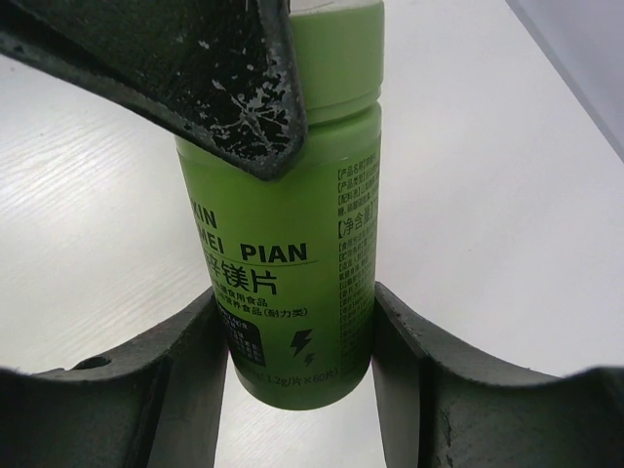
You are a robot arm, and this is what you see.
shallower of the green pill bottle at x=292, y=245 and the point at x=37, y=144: the green pill bottle at x=292, y=245
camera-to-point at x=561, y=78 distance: 446 millimetres
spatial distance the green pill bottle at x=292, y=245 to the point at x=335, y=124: 28 millimetres
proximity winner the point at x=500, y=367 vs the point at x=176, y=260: the point at x=500, y=367
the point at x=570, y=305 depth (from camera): 409 millimetres
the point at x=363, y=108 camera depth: 78 millimetres
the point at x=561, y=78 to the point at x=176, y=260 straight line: 475 millimetres
